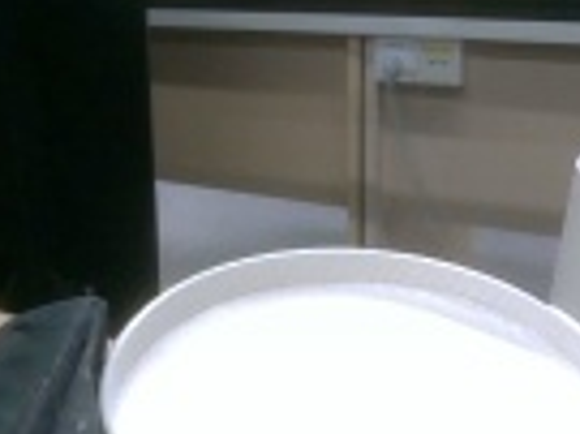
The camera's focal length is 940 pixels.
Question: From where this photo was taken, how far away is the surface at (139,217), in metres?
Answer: approximately 1.614 m

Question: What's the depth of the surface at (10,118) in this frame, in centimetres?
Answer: approximately 154.8 cm

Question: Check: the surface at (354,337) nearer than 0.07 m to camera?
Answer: no

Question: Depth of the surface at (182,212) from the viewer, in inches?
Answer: approximately 117.1 in

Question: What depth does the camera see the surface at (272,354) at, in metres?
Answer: approximately 0.095 m

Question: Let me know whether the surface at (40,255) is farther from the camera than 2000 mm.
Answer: no

